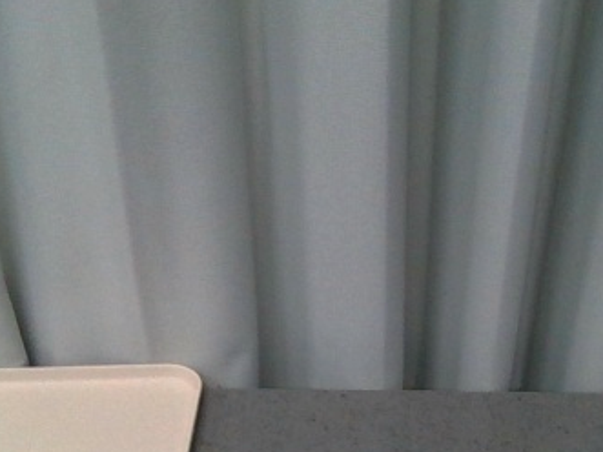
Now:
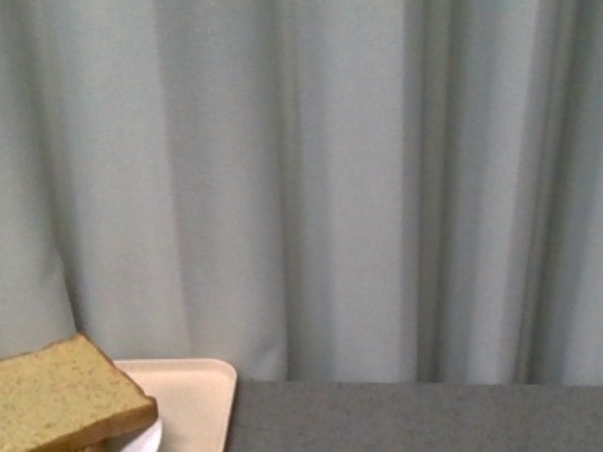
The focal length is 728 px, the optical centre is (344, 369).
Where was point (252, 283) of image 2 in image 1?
[217, 281]
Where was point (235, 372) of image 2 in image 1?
[200, 380]
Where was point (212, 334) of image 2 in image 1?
[173, 336]
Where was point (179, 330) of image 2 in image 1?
[136, 332]
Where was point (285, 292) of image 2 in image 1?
[255, 291]
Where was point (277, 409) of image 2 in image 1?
[247, 422]
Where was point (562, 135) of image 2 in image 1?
[568, 114]
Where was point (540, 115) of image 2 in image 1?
[545, 91]
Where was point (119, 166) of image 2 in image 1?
[60, 149]
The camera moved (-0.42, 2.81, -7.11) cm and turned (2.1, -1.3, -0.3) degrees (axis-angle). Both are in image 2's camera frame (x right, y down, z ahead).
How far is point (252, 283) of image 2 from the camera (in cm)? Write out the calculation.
Same point in image 1: (217, 281)
Lens distortion: small
Corrected for the turn = (217, 281) rotated by (-2.1, 1.3, 0.3) degrees = (235, 308)
Disparity in y = 308 - 283 = 25 px
Pixels from centre = 308 - 369 = -61 px
Depth = (focal length * move down - pixels from centre * move ahead) / disparity = (728 * 2.81 - (-61) * (-7.11)) / 25 = (2045.68 - 433.71) / 25 = 1611.97 / 25 = 64.5 cm
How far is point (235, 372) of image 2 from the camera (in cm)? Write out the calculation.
Same point in image 1: (200, 380)
Lens distortion: small
Corrected for the turn = (200, 380) rotated by (-2.1, 1.3, 0.3) degrees = (217, 406)
Disparity in y = 406 - 372 = 34 px
Pixels from centre = 406 - 369 = 37 px
Depth = (focal length * move down - pixels from centre * move ahead) / disparity = (728 * 2.81 - 37 * (-7.11)) / 34 = (2045.68 - (-263.07)) / 34 = 2308.75 / 34 = 67.9 cm
